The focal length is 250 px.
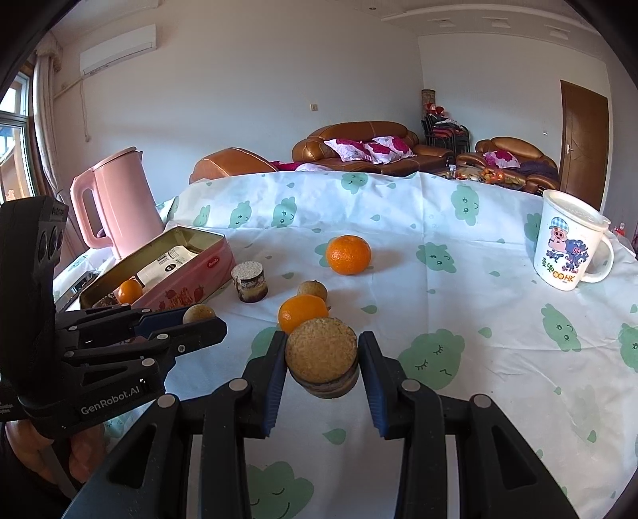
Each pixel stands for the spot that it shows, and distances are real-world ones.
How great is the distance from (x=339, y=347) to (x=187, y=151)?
250.3cm

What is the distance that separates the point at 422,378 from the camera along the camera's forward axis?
0.147 m

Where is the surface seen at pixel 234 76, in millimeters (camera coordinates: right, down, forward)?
(-880, -2001, 1736)

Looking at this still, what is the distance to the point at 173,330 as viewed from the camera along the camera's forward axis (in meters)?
0.122

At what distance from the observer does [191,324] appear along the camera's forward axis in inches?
5.27

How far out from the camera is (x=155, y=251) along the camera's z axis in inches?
12.24

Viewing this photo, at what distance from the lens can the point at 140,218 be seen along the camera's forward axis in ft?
1.270

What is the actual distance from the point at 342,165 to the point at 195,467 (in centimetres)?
224.5

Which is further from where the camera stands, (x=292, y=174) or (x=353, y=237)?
(x=292, y=174)

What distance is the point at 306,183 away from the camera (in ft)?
1.275

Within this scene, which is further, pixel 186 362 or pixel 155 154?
pixel 155 154

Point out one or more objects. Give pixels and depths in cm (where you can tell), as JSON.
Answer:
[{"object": "white cartoon mug", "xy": [568, 246]}, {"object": "round crumb-topped cake", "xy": [321, 361], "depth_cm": 10.0}, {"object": "pink kettle", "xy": [113, 201]}]

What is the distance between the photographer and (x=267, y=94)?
2037mm

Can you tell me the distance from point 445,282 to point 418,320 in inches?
2.50

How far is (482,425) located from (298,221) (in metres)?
0.359

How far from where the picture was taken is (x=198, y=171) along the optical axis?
1467 mm

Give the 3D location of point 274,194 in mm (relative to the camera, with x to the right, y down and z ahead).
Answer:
(-82, -141, 405)
